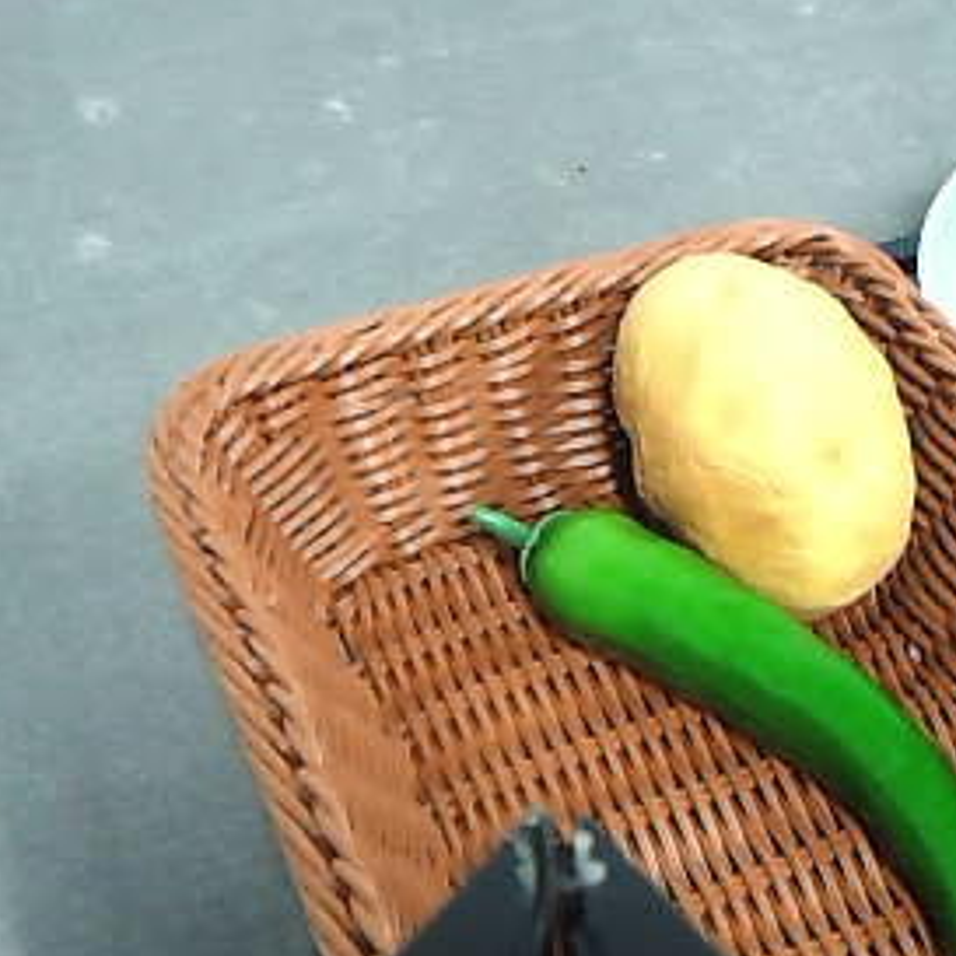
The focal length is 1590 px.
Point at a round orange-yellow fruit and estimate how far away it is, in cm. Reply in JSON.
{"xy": [761, 428], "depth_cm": 36.0}
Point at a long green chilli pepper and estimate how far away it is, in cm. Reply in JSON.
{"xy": [796, 709], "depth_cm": 35.1}
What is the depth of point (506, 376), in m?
0.403
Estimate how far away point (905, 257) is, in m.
0.505
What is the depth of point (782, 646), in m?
0.354
